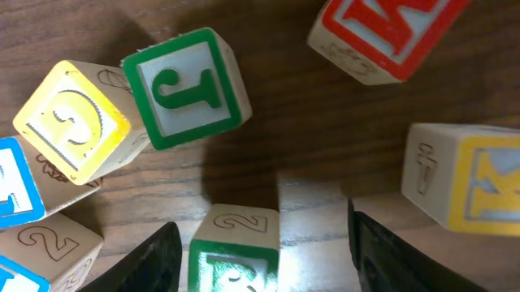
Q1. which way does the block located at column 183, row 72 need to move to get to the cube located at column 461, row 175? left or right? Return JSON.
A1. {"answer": "right"}

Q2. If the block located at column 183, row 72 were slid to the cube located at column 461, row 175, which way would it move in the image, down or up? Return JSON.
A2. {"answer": "down"}

